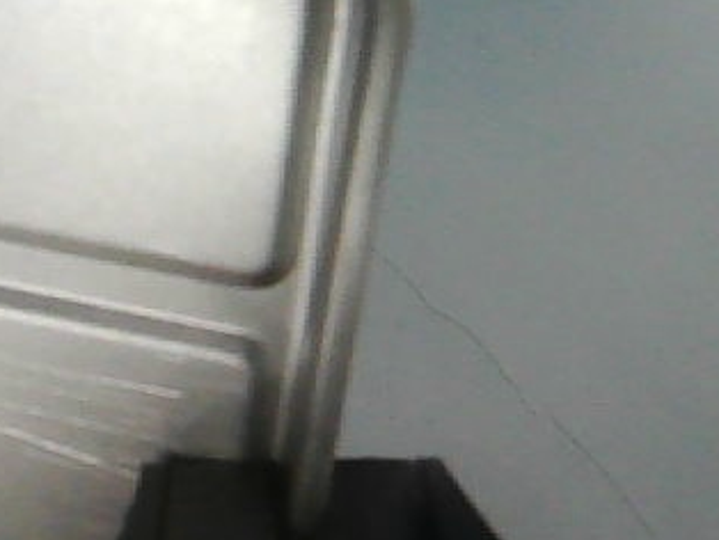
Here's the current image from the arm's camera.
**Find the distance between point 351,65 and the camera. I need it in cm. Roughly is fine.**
~11 centimeters.

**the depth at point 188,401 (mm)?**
~117 millimeters.

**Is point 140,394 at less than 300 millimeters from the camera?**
Yep.

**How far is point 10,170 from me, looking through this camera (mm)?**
~115 millimeters.

